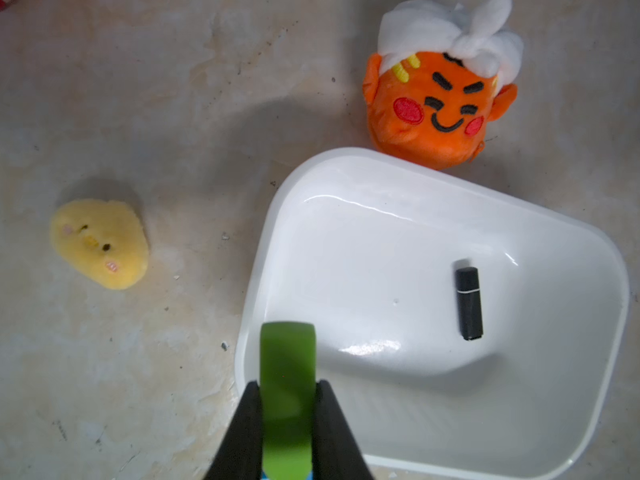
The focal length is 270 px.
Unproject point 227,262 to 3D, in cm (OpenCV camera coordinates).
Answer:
(-7.1, 1.6, 20.0)

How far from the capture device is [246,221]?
201 millimetres

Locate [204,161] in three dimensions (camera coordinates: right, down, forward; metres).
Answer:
(-0.086, -0.055, 0.193)

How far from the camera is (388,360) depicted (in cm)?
22.9

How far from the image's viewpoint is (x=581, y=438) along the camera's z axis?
0.18 metres

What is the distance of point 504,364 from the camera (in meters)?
0.24

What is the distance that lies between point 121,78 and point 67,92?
0.121 feet

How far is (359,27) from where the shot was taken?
0.21 metres

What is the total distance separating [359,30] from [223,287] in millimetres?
216

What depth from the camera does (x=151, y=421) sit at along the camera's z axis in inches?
7.63

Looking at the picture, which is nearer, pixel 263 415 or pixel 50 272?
pixel 263 415

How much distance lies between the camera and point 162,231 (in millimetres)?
189

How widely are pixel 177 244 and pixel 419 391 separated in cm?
22.6

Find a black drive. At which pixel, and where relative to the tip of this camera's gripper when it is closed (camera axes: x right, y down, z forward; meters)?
(469, 303), offset (0.129, -0.002, 0.137)

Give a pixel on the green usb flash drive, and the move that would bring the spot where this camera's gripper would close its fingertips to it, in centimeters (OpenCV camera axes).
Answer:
(287,357), offset (-0.1, -1.9, -1.7)

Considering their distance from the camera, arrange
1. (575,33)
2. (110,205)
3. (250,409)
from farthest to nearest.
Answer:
(575,33), (110,205), (250,409)

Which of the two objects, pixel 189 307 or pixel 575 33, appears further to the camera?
pixel 575 33

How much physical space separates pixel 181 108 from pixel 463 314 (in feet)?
0.88

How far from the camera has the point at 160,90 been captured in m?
0.18

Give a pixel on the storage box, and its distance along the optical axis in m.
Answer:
[357,257], 0.219 m
